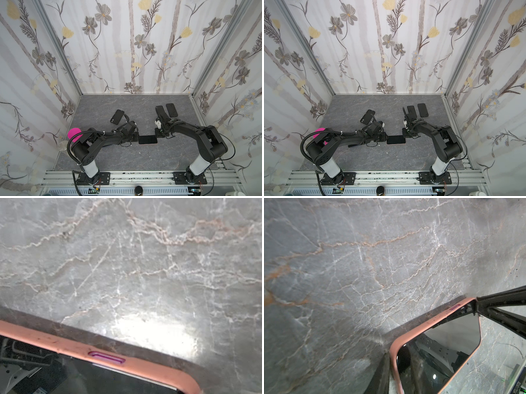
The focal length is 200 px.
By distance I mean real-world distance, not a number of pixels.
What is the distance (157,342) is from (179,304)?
2.3 cm

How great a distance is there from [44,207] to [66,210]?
14 mm

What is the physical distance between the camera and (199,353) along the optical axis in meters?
0.09

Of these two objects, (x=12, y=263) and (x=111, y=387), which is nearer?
(x=111, y=387)

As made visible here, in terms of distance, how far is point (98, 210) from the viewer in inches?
3.98

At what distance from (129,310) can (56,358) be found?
5.5 cm

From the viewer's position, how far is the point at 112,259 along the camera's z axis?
0.341ft

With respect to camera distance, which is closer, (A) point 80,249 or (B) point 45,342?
(A) point 80,249

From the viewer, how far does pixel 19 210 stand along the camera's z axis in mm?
127

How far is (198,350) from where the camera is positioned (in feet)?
0.30

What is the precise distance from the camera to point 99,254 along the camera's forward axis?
0.351 feet

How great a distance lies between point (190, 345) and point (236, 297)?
31mm

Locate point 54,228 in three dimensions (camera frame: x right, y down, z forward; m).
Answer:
(-0.037, -0.032, 0.118)

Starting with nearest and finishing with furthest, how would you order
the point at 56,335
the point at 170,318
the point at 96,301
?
the point at 170,318 → the point at 96,301 → the point at 56,335

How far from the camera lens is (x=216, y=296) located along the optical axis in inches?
3.15

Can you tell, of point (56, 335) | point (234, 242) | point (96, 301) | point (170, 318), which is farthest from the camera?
point (56, 335)

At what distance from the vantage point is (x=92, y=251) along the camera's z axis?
0.11 metres

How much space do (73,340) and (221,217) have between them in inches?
4.12

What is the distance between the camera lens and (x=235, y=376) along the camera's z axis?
0.08 metres

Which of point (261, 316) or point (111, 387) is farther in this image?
point (111, 387)

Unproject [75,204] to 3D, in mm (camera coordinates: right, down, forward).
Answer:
(-25, -41, 107)

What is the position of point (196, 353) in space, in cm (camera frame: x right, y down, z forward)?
(3.2, 2.7, 9.2)

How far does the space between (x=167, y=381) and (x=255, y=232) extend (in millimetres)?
74
